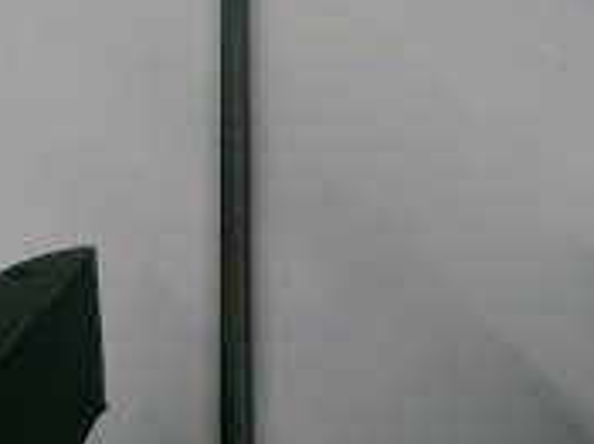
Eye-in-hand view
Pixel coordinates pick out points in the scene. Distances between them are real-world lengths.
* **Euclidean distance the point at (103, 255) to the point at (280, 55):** 2.1 inches
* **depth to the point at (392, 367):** 4.6 inches
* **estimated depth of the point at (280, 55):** 5.7 inches
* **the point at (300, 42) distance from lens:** 5.8 inches
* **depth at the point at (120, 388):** 4.6 inches
